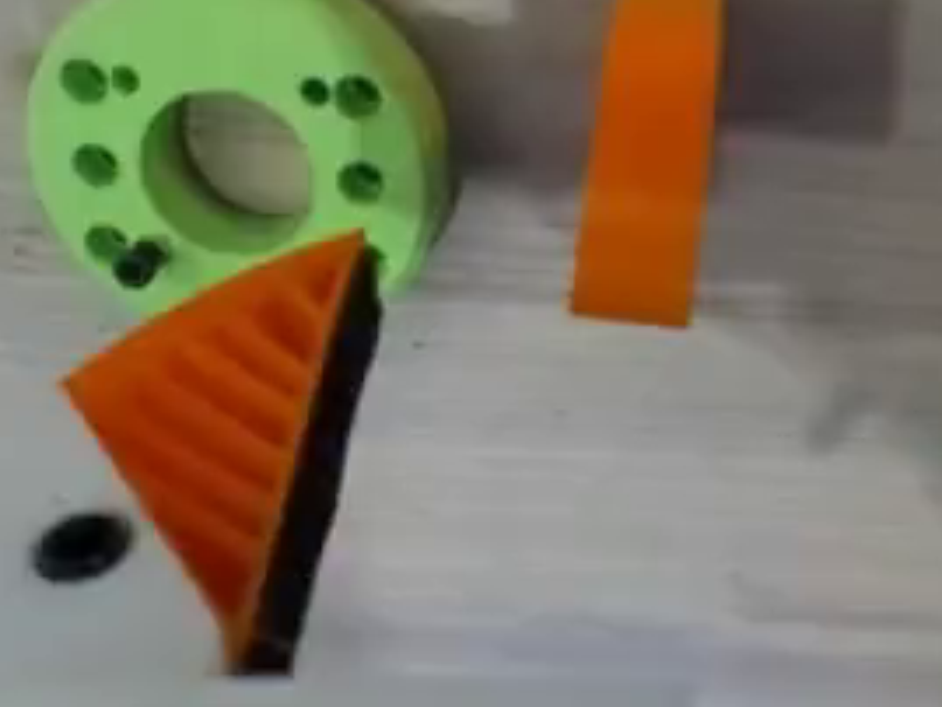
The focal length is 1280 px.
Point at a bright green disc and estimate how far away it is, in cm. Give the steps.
Pixel: (236, 22)
Opposite edges: (28, 143), (439, 106)
Apparent size = sqrt((439 - 28)^2 + (143 - 106)^2) = 413 px
Real size ≈ 8.9 cm
Depth = focal length * real size / apparent size = 1280 * 8.9 / 413 = 27.6 cm
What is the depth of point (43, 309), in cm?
31.4
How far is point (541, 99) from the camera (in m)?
0.283
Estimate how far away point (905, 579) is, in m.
0.330
